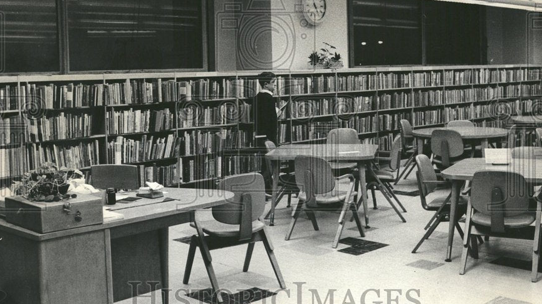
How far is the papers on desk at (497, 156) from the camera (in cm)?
564.1
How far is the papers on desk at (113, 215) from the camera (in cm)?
384.0
